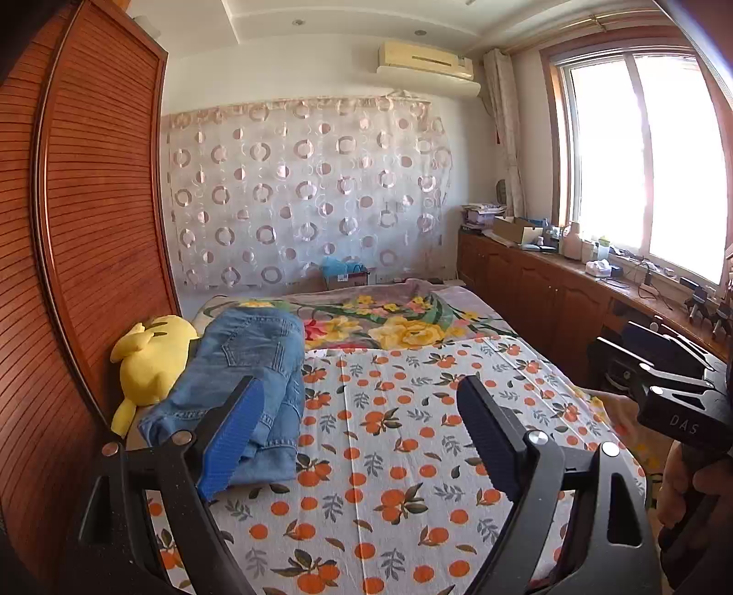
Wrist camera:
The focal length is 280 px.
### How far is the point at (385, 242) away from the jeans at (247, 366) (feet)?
6

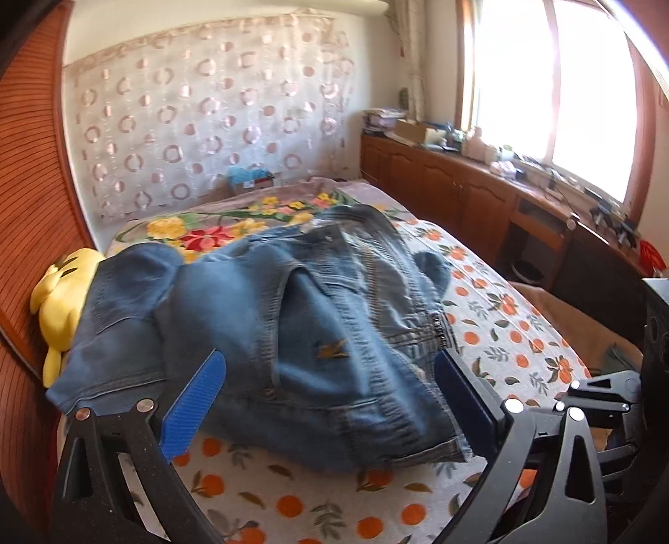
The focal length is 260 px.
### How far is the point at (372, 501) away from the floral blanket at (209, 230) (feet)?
4

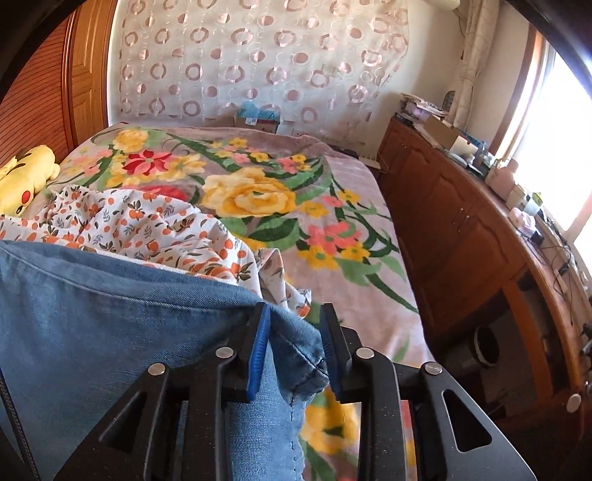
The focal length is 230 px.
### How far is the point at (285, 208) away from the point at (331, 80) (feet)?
4

